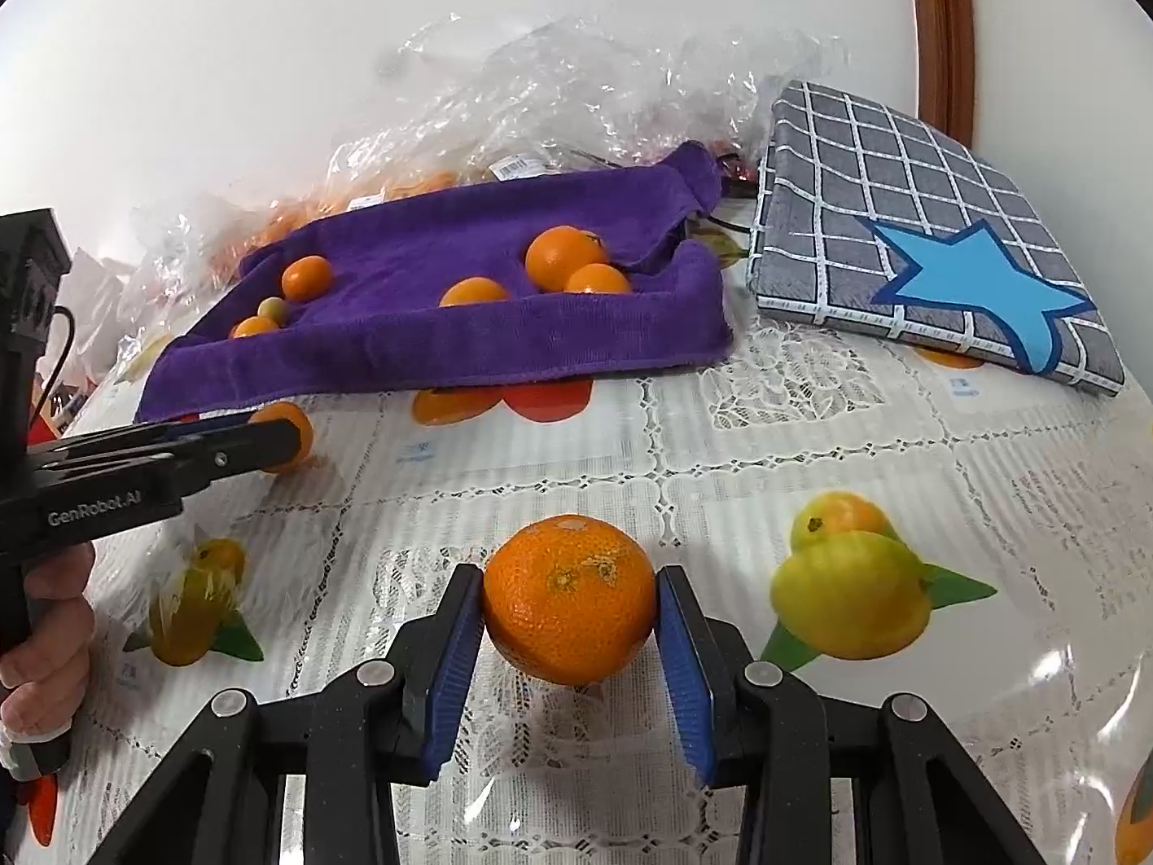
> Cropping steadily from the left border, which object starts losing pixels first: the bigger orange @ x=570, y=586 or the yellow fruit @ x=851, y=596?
The bigger orange
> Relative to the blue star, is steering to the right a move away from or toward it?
Toward
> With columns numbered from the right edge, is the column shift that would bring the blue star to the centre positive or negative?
Positive
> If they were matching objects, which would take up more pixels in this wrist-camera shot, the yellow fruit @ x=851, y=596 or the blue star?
The yellow fruit
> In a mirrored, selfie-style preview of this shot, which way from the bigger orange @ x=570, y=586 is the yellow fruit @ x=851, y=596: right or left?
Left
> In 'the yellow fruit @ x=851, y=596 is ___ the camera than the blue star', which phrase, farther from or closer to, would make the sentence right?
Closer to
